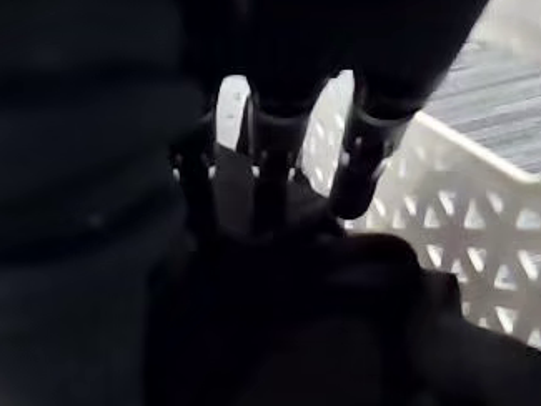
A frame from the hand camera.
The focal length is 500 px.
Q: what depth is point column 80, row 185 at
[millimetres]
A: About 51 mm.
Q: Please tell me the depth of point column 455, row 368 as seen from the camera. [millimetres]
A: About 115 mm.
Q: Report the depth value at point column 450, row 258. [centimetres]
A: About 17.1 cm.
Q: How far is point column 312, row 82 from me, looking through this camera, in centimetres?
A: About 10.3 cm.
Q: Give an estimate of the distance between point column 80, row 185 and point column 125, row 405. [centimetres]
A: About 2.9 cm.
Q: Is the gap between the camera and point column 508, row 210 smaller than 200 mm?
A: Yes.
